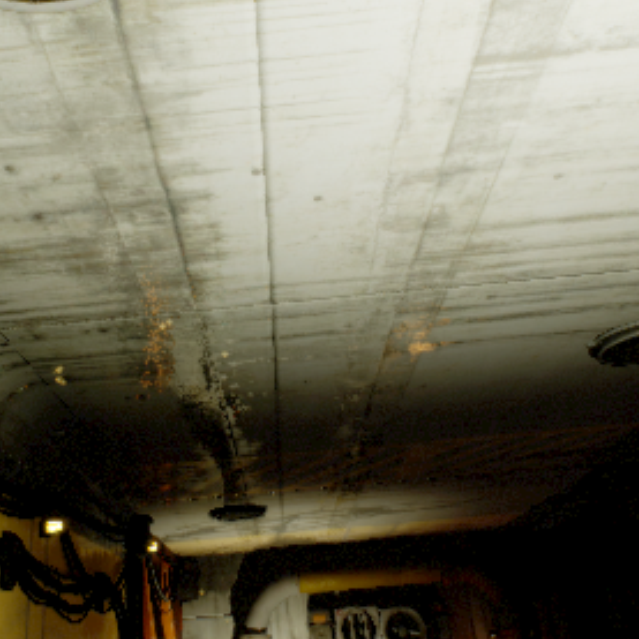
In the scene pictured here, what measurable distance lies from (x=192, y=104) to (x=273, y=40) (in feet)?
1.46

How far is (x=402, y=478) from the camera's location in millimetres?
10143

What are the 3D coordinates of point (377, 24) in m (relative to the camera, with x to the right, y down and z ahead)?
(0.19, -1.06, 2.59)

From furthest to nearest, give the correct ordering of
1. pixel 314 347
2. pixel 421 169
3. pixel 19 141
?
1. pixel 314 347
2. pixel 421 169
3. pixel 19 141

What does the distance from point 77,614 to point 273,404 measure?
3022mm

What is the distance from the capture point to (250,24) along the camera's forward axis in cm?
250

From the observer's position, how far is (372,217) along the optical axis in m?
3.83

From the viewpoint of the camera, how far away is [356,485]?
10.3 metres

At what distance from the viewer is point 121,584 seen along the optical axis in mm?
9406

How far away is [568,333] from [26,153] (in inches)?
165

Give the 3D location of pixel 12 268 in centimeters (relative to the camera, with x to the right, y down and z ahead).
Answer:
(-167, -28, 381)

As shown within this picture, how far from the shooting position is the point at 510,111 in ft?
10.4

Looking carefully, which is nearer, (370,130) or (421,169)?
(370,130)

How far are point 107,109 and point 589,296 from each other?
3.56 meters

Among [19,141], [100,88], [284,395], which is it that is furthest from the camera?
[284,395]

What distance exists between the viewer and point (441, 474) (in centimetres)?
1011

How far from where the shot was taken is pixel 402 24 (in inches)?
103

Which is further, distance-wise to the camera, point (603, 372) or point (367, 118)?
point (603, 372)

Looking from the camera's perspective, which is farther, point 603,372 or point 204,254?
point 603,372

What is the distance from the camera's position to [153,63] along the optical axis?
102 inches

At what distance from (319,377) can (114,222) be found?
2.83 metres

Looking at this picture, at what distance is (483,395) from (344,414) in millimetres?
1260

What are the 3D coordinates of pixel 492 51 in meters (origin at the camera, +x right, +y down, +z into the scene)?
(0.64, -1.02, 2.82)
